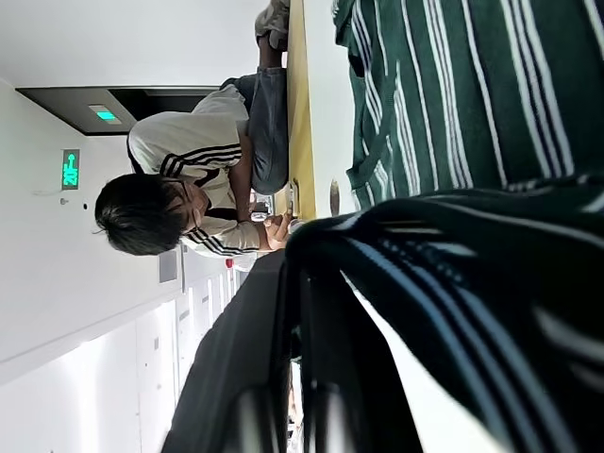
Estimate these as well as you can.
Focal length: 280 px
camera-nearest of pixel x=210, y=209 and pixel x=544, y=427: pixel x=544, y=427
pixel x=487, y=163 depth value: 0.102 m
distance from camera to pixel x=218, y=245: 0.950 m
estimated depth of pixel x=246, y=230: 0.999 m
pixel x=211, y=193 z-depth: 0.894 m
